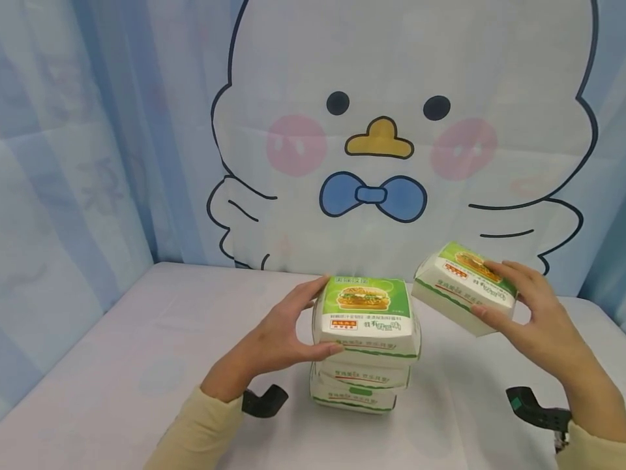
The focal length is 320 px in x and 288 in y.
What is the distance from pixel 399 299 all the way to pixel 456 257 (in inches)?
4.21

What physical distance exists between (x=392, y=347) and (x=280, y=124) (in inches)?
17.27

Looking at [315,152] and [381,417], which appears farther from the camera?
[315,152]

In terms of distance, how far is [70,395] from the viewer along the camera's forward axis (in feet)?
1.533

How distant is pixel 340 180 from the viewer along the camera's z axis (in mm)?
625

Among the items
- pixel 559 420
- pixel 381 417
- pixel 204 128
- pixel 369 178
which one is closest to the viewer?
pixel 559 420

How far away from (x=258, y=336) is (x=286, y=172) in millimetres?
350

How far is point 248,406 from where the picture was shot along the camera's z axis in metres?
0.366

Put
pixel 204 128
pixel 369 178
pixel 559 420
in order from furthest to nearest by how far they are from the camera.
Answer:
pixel 369 178, pixel 204 128, pixel 559 420

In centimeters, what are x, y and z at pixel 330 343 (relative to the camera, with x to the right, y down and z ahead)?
(2.0, 13.7, 36.2)

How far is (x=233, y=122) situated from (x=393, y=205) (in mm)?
356

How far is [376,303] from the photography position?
15.14 inches

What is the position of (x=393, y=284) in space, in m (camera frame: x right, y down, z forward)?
(0.104, 0.071, 0.411)

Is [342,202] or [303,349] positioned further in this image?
[342,202]

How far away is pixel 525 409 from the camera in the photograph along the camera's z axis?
0.347 metres

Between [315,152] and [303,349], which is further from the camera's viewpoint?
[315,152]

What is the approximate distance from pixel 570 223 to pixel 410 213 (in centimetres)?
28.9

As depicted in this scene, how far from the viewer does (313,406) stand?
45.9cm

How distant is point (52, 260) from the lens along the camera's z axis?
495mm

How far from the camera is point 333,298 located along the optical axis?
1.317ft

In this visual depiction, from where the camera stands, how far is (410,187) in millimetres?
604

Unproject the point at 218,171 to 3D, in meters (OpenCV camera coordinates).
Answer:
(-0.187, -0.138, 0.625)

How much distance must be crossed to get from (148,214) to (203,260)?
169 millimetres
